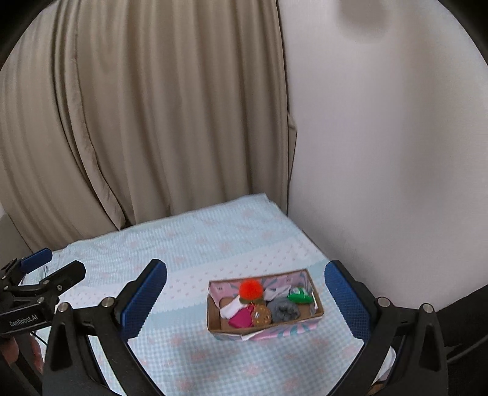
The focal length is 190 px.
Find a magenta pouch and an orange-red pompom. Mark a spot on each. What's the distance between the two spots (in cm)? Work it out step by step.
Magenta pouch: pixel (241, 319), depth ≈ 50.6 cm
Orange-red pompom: pixel (251, 289), depth ≈ 53.6 cm
Difference in the image plane ≈ 9.7 cm
Depth difference = 53.6 - 50.6 = 3.0 cm
Straight-line distance = sqrt(difference in the image plane^2 + depth difference^2) = sqrt(9.7^2 + 3.0^2) = 10.2 cm
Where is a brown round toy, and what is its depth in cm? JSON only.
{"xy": [261, 315], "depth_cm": 49.1}
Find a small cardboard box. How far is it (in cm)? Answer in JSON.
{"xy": [213, 320], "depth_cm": 49.3}
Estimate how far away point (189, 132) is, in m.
0.934
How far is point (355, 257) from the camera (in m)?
0.742
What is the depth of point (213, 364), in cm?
42.0
